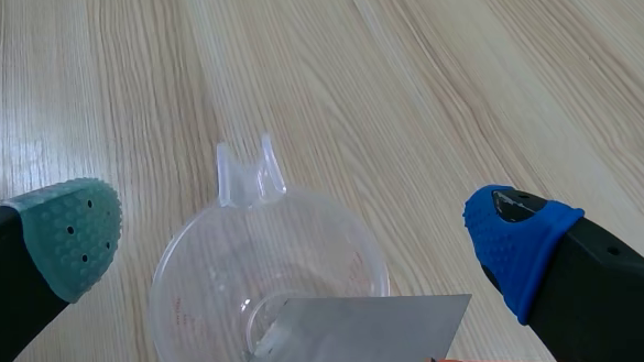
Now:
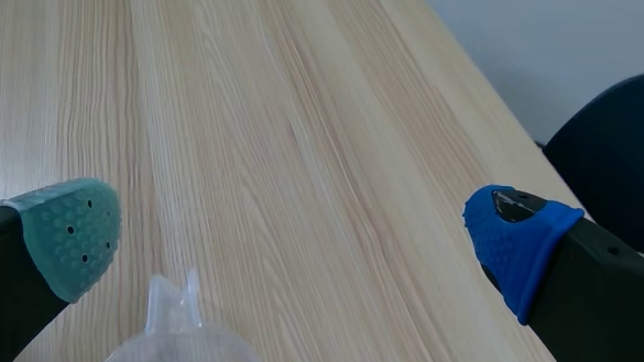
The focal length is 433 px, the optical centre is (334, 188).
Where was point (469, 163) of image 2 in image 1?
[571, 24]
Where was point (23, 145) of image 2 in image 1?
[54, 42]
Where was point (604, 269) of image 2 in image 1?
on the gripper
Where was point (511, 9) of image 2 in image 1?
out of view
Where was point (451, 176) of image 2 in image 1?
[552, 40]
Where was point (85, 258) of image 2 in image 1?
on the gripper
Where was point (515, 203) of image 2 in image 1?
on the gripper
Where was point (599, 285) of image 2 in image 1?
on the gripper
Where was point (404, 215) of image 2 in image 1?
[499, 85]
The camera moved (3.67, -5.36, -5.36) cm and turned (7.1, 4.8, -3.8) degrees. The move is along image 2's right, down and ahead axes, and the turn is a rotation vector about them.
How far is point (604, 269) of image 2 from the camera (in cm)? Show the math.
In image 1: it moves with the camera, so can't triangulate
Depth ≈ 7.3 cm
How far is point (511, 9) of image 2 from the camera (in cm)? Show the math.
In image 1: out of view, so can't triangulate
Depth ≈ 78.9 cm
